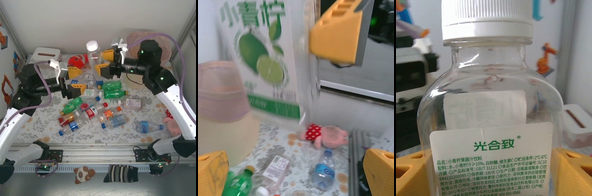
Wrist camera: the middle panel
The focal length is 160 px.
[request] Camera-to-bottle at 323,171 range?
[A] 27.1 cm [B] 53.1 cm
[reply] B
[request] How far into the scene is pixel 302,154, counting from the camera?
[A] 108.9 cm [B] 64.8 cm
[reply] B
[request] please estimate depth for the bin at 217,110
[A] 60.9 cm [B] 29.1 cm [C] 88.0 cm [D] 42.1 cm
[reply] D
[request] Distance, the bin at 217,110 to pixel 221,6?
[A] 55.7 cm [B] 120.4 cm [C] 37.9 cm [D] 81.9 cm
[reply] C
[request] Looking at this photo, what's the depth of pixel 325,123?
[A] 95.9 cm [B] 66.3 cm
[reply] A
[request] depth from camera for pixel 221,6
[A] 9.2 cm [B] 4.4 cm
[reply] A
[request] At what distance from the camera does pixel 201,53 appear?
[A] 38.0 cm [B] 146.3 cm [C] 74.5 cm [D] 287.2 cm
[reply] C
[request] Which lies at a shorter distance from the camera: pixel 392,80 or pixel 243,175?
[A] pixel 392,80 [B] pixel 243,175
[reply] B
